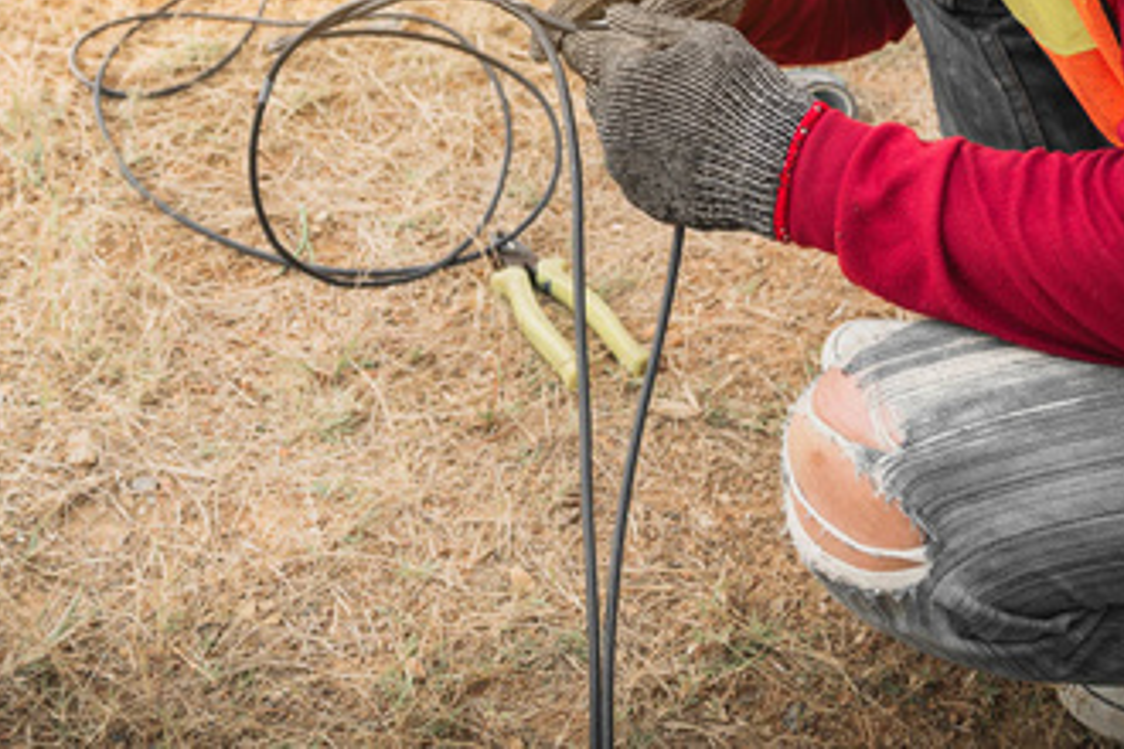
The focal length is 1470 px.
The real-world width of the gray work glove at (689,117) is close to 96 millimetres.
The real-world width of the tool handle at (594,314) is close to 20 millimetres.
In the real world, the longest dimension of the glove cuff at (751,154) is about 80 millimetres.
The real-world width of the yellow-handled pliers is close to 51 millimetres.
